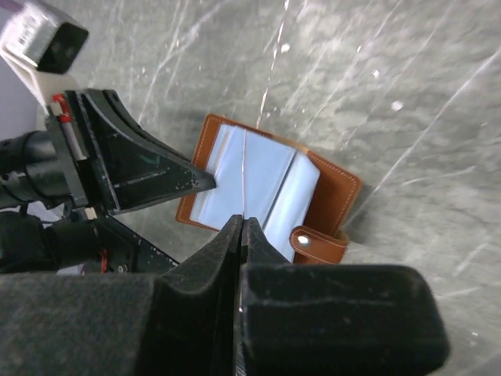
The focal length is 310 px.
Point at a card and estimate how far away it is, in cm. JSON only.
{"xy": [244, 184], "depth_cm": 26.9}
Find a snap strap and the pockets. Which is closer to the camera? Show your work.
Snap strap: pixel (317, 244), depth ~ 22.2 cm
Pockets: pixel (275, 184), depth ~ 27.1 cm
Depths: 22.2 < 27.1
Closer to the camera: snap strap
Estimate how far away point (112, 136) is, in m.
0.237
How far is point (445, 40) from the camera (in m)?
0.206
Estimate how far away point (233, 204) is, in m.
0.276
